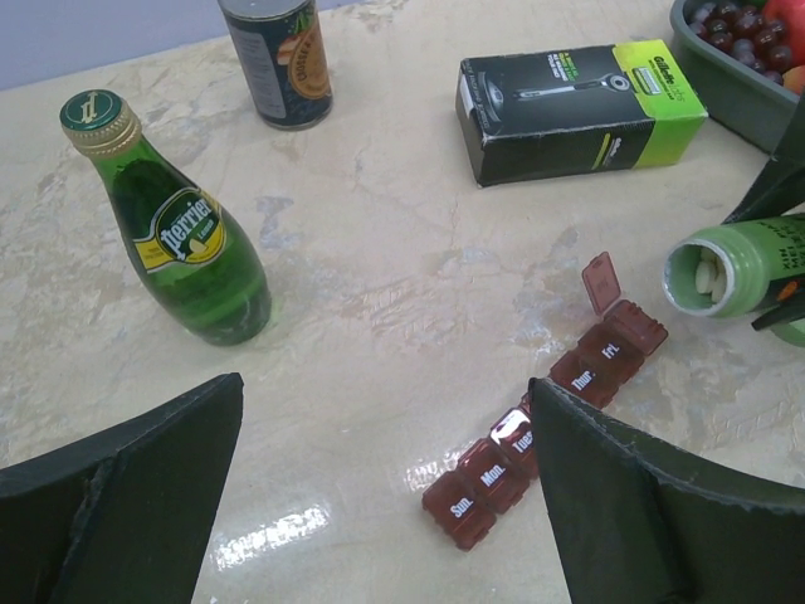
Question: Could you tell me how far to the left or right the pill bottle seen at (759, 252) is from the fingers, in centimetres? Leave out the unit. Count right as positive.
Answer: 17.9

Question: What is the depth gap between the gripper fingertips and the black-and-lime box seen at (616, 106), along the approach direction only, in centimetres? Leave out the unit.
Answer: 29.5

Question: How far is it, along the gripper's heading, from the fingertips to the green lid seen at (91, 110), in centimetres? Leave out the unit.
Answer: 11.7

Question: What is the projected distance from the fingertips to the maroon lid seen at (599, 277) along the approach direction, in centimetres? Leave out the unit.
Answer: 15.2

Question: am i left of the black-and-lime box seen at (616, 106)
Answer: Yep

Question: From where this photo was taken, how far away is the pill bottle seen at (759, 252), in centimetres? Leave out the unit.
Answer: 23.7

Question: Find the left/right offset of the green lid seen at (91, 110) relative to the tips of the gripper. (in centimetres) Leave out the unit. Positive means right.
Answer: -12.5

